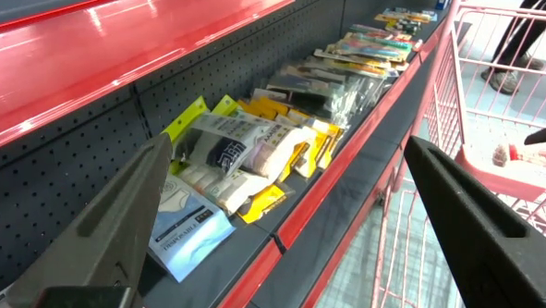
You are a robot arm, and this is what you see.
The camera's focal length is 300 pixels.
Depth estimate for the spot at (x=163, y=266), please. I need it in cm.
43.6 cm.
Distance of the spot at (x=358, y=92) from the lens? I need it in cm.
77.4 cm.
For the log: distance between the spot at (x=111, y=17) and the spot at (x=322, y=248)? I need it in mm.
856 mm.
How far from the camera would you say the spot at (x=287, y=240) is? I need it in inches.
20.5 in.
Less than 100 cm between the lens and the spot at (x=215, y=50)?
Yep.
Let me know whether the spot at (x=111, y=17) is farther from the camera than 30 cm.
Nope.
